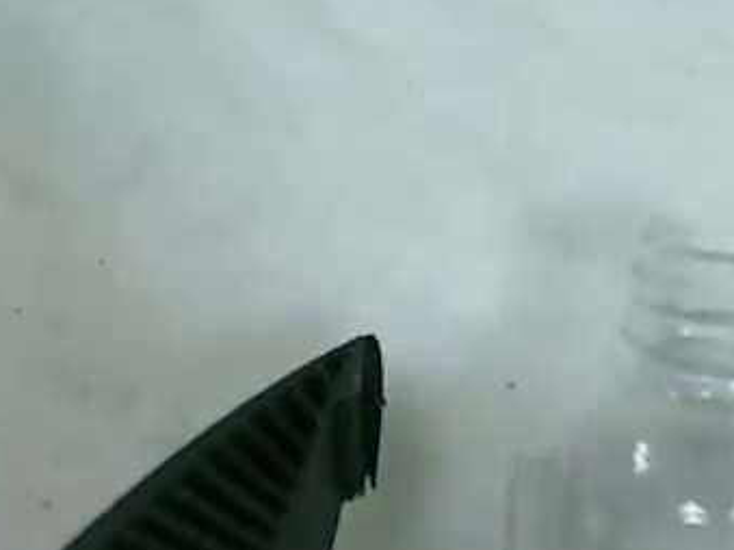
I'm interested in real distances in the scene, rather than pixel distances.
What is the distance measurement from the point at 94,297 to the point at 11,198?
0.066 feet

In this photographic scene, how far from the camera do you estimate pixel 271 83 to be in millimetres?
142

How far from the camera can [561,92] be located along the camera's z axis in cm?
13.2

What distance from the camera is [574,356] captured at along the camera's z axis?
142 millimetres

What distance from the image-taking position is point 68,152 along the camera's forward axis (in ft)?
0.509

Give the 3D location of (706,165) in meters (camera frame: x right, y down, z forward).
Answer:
(0.046, -0.015, 0.129)

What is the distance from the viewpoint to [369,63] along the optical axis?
0.137m

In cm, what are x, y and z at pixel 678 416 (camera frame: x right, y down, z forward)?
(4.5, 2.0, 13.7)

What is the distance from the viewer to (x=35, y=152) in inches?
6.16

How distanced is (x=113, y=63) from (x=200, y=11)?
0.016m

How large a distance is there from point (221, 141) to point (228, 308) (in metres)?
0.026

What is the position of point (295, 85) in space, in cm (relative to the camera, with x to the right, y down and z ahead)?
(-1.0, -2.7, 14.1)

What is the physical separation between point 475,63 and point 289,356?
54 mm

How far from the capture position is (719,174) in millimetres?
129

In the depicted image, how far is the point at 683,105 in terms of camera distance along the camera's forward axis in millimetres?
128

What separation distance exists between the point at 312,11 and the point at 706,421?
0.080m

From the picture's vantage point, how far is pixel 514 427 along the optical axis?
0.147 metres
